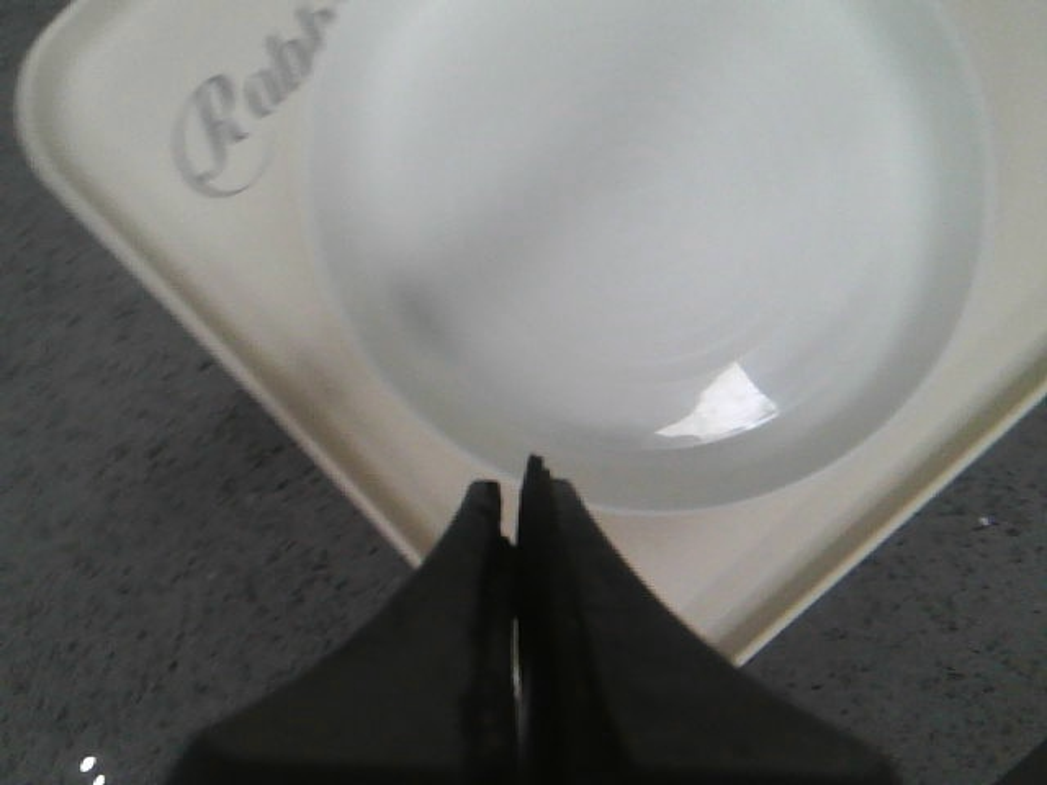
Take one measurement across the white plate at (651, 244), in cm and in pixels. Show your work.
Physical size ≈ 17.8 cm
Opposite edges: (321, 255), (979, 255)
Size in pixels = 979 - 321 = 658 px
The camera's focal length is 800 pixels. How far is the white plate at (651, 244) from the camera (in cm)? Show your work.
Distance from the camera = focal length × physical size / size in pixels = 800 × 17.8 / 658 = 21.6 cm
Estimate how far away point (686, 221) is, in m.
0.234
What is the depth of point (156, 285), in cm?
23.7
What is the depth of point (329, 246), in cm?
22.4
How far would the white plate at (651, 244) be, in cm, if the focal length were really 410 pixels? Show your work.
Distance from the camera = focal length × physical size / size in pixels = 410 × 17.8 / 658 = 11.1 cm
